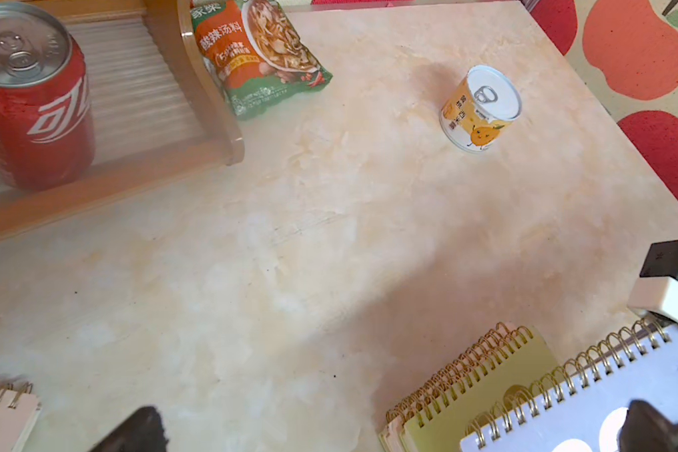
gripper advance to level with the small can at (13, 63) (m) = 0.171
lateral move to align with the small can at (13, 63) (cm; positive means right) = -19.5
